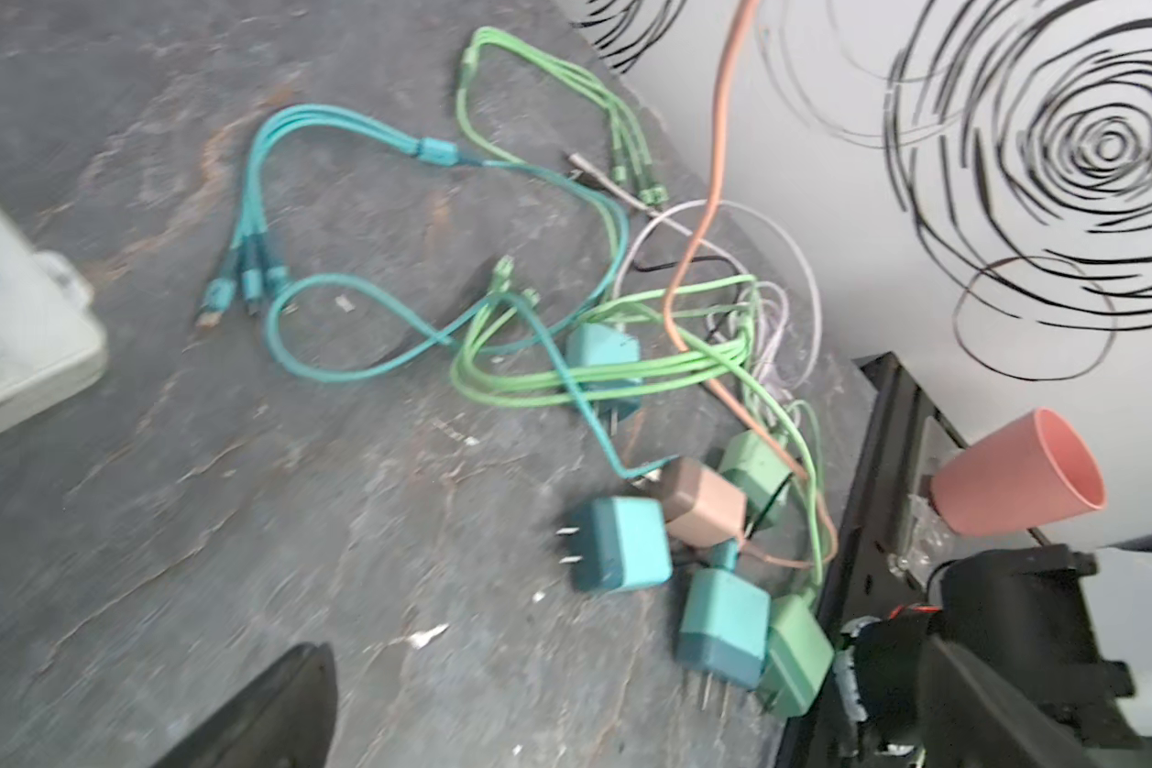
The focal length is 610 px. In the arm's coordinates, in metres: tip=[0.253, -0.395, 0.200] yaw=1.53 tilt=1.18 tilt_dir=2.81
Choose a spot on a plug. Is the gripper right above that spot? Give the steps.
Plug: at (619, 545)
Spot straight below the gripper: (318, 748)
Gap right in the image ~ 0.107 m
Gap up in the image ~ 0.075 m
Image right, in the arm's axes = (cos(yaw), sin(yaw)) = (cos(1.53), sin(1.53)) = (0.041, 0.999)
Image up, in the arm's axes = (-sin(yaw), cos(yaw)) = (-0.999, 0.041)
Move = gap right * image right + gap up * image up = 0.107 * (0.041, 0.999) + 0.075 * (-0.999, 0.041) = (-0.071, 0.110) m
Target = tip + move = (0.253, -0.395) + (-0.071, 0.110) = (0.182, -0.285) m
Distance to move = sqrt((-0.071)**2 + 0.110**2) = 0.131 m
Lined up (within 0.02 m)? 0.131 >= 0.02, so no
